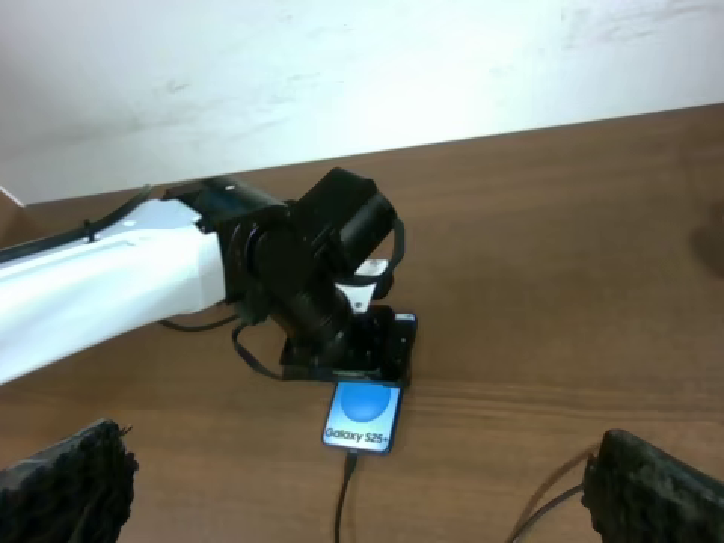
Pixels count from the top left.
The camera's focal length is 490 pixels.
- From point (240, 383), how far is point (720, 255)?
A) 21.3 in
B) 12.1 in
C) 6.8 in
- A) 21.3 in
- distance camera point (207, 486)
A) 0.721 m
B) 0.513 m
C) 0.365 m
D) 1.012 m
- B) 0.513 m
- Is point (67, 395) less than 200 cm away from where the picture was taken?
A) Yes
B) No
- A) Yes
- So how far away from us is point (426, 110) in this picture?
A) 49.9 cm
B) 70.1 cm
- B) 70.1 cm
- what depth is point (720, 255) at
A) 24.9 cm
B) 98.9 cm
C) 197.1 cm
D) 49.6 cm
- D) 49.6 cm
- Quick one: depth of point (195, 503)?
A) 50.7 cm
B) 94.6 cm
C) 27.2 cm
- A) 50.7 cm
